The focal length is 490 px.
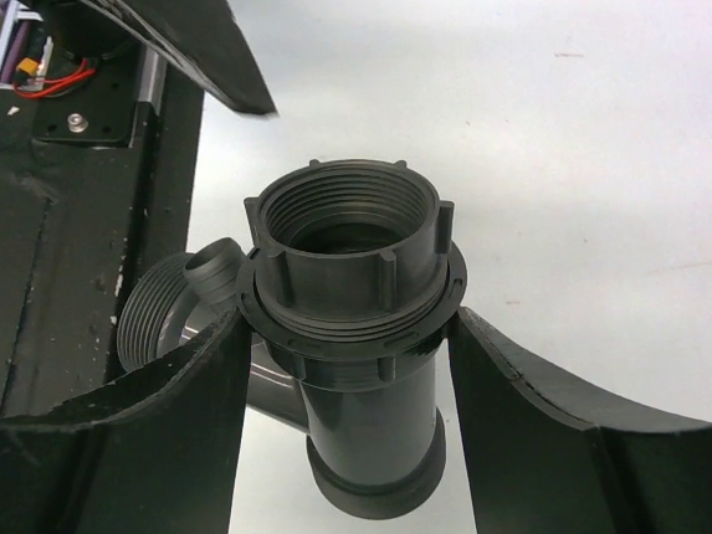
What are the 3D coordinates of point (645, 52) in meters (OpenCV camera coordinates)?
(0.263, -0.195, 0.436)

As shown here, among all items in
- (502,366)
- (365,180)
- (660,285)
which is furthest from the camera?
(660,285)

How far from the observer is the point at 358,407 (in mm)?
150

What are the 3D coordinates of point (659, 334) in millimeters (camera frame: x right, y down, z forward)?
(222, 49, 356)

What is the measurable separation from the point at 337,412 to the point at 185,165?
0.942ft

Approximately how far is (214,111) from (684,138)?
393 millimetres

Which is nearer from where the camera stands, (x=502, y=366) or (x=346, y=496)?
(x=502, y=366)

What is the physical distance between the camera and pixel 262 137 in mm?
381

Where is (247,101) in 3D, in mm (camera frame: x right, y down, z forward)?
(-31, -48, 140)

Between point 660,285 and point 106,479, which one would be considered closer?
point 106,479

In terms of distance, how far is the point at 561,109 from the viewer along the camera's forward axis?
0.410 meters

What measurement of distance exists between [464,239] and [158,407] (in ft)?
1.035

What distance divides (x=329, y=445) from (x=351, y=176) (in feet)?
0.302

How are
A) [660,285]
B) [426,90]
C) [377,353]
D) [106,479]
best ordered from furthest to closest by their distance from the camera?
[426,90] > [660,285] > [377,353] > [106,479]

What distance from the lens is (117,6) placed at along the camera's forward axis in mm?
127

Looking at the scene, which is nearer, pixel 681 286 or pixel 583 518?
pixel 583 518

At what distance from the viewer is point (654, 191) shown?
391mm

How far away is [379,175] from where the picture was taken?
0.151 meters

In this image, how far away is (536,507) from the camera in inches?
3.19

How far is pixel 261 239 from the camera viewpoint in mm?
130

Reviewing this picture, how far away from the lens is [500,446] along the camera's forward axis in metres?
0.100

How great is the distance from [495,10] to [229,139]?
0.894 ft

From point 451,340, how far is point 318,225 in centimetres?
5.5
